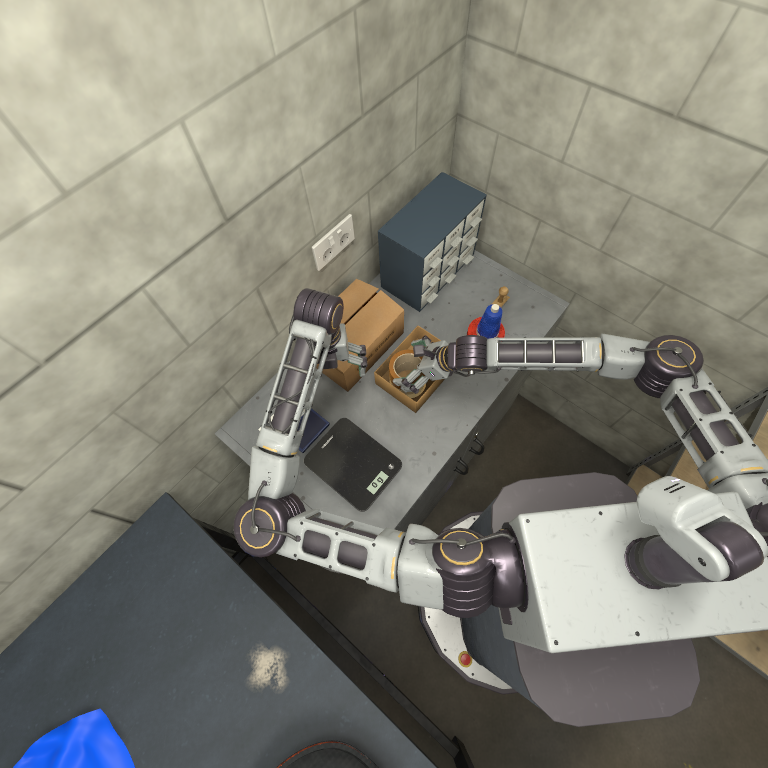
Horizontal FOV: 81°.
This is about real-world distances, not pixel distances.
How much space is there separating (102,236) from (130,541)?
798 mm

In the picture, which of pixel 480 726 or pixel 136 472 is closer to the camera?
pixel 136 472

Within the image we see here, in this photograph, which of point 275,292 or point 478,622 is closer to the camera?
point 275,292

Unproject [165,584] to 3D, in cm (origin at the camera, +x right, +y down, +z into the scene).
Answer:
(-53.1, 48.8, 108.0)

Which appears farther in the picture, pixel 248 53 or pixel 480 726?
pixel 480 726

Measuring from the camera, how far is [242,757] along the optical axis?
0.928 meters

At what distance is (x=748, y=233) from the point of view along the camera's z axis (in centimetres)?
101.8

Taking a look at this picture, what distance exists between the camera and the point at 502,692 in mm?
1451

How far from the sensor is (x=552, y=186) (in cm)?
125.7

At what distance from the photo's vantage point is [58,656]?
1.019 metres

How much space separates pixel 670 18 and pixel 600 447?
164.1 cm

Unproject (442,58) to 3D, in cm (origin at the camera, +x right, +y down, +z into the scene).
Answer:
(14.3, -79.6, 108.6)

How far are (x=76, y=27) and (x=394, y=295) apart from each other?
3.278 ft

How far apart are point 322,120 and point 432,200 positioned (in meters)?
0.459

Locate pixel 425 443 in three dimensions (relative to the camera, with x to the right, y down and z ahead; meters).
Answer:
(0.113, 0.162, 1.207)

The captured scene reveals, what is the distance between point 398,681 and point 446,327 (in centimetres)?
135.3

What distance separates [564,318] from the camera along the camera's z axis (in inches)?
63.30

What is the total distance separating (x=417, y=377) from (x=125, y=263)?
0.709 m

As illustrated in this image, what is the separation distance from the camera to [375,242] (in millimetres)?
1340

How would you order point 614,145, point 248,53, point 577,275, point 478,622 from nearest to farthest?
point 248,53 < point 614,145 < point 478,622 < point 577,275

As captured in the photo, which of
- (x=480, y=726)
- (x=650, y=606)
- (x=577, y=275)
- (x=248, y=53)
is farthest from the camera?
(x=480, y=726)

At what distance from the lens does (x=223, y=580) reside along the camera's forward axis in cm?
108.0

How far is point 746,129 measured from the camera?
2.906ft
